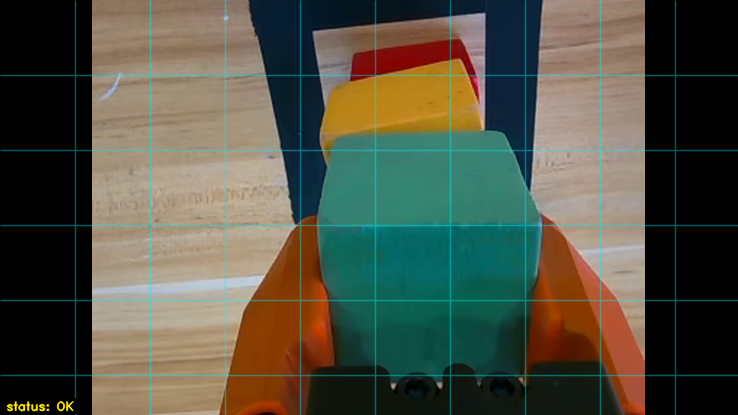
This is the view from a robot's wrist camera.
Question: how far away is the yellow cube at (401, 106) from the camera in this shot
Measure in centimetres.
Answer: 14.9 cm

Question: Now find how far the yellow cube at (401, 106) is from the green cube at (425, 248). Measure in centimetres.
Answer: 5.6 cm

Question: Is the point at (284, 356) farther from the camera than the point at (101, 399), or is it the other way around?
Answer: The point at (101, 399)

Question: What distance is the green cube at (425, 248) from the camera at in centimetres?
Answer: 10.4 cm

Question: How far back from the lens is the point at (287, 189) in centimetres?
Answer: 24.2 cm

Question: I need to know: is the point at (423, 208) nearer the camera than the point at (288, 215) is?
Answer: Yes

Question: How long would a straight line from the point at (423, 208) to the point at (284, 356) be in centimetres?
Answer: 3.6 cm

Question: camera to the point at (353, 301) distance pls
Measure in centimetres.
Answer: 11.1 cm

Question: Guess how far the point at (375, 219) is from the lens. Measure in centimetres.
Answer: 10.4 cm

